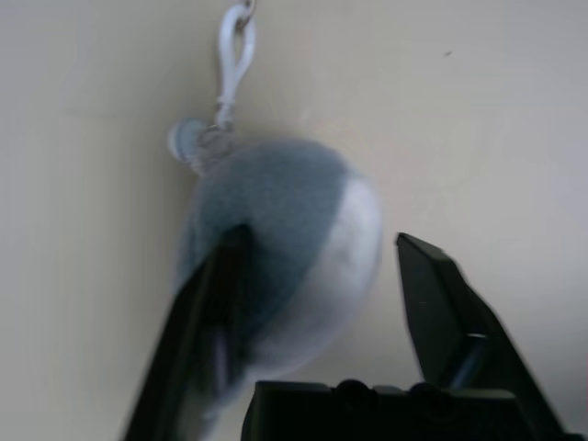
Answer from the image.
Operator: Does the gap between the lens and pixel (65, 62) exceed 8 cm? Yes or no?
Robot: Yes.
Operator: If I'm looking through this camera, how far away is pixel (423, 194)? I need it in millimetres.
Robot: Approximately 171 mm.
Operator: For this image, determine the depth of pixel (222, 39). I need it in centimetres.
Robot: Approximately 15.9 cm.
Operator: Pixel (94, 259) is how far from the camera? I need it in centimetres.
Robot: Approximately 17.9 cm.
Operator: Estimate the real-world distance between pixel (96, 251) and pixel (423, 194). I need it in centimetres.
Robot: Approximately 16.1 cm.
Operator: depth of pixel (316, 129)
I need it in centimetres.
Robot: Approximately 16.7 cm.
